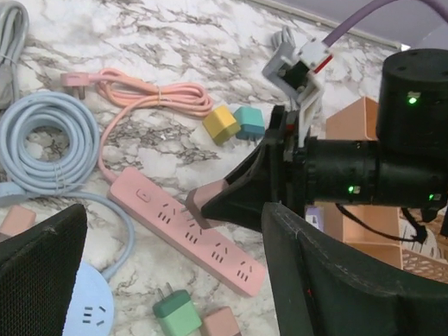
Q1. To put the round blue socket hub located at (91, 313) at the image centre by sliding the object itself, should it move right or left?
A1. right

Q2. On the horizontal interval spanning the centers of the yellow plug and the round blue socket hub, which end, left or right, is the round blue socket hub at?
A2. left

